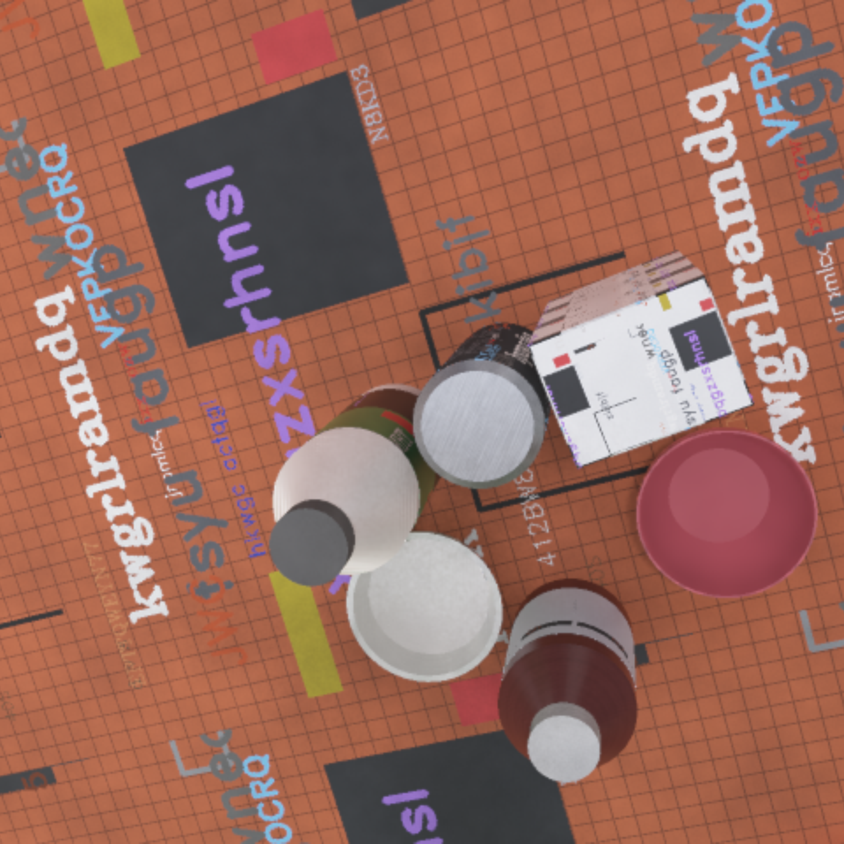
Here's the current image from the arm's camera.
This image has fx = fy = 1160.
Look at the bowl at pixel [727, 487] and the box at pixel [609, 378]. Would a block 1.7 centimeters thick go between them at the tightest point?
yes
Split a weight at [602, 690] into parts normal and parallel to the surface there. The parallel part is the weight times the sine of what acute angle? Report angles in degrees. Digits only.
54
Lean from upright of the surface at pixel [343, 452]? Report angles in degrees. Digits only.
24
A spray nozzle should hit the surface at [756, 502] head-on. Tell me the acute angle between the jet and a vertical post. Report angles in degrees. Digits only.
0
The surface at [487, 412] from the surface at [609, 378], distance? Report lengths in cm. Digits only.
5.9
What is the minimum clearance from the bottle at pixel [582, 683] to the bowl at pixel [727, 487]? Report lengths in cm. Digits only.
3.4
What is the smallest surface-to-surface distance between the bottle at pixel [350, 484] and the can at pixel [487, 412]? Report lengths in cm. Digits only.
1.1
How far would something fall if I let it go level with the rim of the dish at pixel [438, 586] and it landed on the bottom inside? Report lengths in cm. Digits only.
1.7
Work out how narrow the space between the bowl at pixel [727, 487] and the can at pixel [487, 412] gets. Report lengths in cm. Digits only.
5.4
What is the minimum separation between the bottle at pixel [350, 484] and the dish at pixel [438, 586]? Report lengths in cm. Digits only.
1.5
